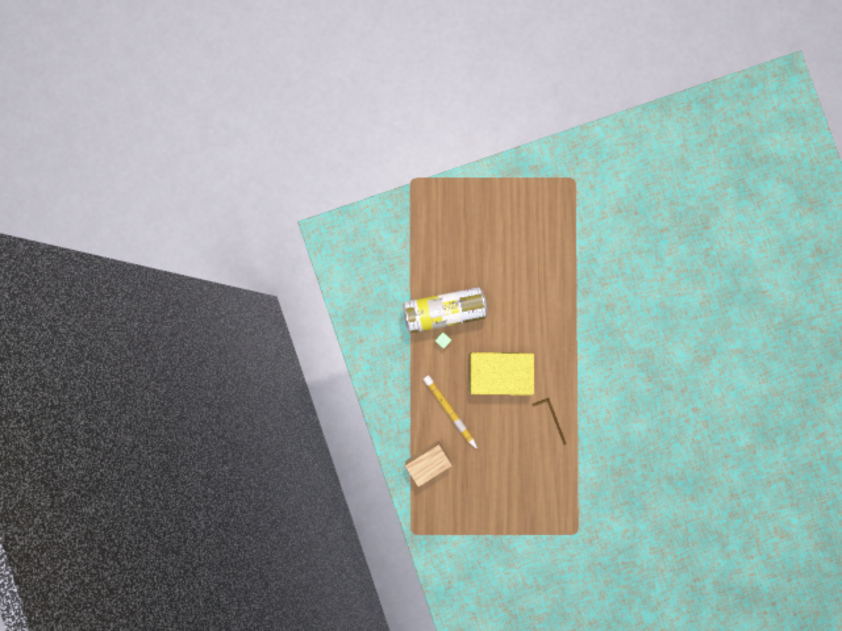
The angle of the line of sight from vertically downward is 1 degree.
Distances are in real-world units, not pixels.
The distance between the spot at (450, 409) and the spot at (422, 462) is 97 mm.
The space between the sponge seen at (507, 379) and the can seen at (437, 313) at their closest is 51 mm.
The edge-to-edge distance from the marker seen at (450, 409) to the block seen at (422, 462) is 39 mm.
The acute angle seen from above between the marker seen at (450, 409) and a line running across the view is 55 degrees.
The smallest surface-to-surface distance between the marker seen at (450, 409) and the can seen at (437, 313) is 76 mm.
